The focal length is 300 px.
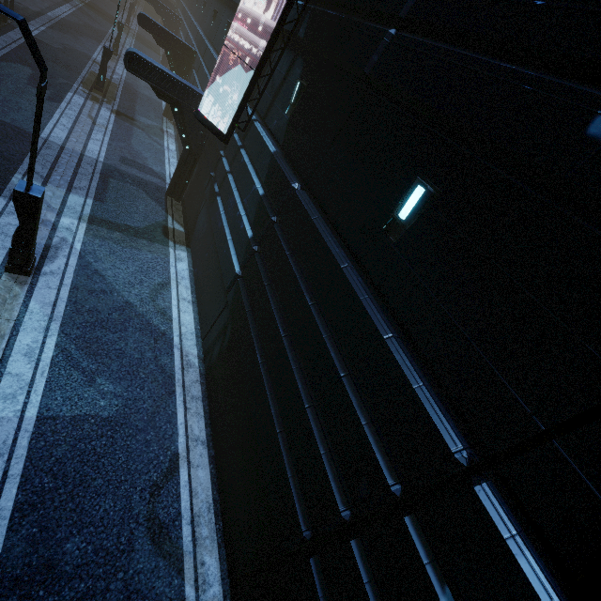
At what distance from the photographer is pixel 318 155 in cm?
666

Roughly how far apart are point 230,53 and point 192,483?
17.6 meters

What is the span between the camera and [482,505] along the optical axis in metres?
2.86

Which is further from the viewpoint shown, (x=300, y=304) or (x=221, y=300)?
(x=221, y=300)

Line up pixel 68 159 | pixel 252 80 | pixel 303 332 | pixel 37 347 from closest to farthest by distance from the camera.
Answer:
1. pixel 303 332
2. pixel 37 347
3. pixel 252 80
4. pixel 68 159

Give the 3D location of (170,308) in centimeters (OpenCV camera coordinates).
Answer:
(-437, 27, 1009)

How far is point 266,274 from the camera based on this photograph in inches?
281

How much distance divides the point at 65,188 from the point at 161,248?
3895mm

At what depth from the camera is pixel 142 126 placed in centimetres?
1909

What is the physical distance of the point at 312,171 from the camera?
6730mm

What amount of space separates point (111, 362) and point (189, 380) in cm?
203

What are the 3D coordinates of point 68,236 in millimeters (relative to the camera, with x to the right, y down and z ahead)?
(-7523, -2082, 9727)

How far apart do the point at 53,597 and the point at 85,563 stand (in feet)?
1.65

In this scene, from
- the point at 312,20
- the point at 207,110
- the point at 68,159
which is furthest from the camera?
the point at 68,159

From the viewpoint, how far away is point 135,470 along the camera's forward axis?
644cm

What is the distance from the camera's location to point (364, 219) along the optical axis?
515cm

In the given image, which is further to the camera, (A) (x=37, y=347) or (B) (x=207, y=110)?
(B) (x=207, y=110)

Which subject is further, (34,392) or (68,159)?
(68,159)

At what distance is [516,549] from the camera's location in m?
2.63

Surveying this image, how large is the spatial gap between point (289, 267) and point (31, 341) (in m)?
6.32

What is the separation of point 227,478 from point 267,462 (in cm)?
202

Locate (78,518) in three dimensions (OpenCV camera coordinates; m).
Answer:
(-4.03, 3.96, 5.45)

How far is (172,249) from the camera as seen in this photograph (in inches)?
485
